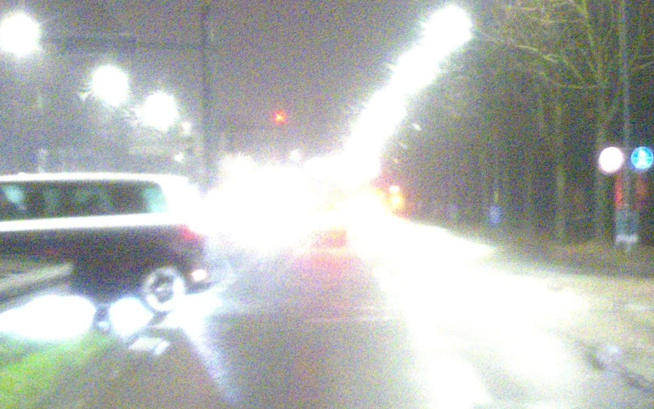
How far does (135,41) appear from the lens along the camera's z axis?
150 feet

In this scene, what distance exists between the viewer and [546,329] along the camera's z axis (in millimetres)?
22331

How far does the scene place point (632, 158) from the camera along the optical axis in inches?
2075

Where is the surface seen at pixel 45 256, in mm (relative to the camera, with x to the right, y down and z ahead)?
(-2899, 528, 19029)

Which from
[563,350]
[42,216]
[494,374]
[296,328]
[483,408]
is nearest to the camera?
[483,408]

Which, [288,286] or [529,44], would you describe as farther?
[529,44]

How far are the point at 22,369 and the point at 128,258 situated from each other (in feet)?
31.1

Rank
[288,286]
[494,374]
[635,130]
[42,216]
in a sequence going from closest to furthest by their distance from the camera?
[494,374] → [42,216] → [288,286] → [635,130]

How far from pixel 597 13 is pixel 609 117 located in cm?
587

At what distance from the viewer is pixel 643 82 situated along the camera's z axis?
2070 inches

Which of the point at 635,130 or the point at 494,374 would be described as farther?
the point at 635,130

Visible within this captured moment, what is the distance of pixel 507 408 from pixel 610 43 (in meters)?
45.0

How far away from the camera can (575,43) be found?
5675cm

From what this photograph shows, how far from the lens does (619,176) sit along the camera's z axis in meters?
52.8

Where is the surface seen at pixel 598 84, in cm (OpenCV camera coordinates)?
(851, -374, 5773)

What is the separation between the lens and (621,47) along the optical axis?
52603mm

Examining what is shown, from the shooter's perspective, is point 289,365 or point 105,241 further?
point 105,241

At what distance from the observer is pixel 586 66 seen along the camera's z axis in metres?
57.1

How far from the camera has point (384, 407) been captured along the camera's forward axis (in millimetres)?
14134

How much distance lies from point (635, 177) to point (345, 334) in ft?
108

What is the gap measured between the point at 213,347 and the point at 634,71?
3482 centimetres

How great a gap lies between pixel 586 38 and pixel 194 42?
19.8 meters

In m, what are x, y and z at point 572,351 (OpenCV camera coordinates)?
(2.53, 1.50, 18.97)
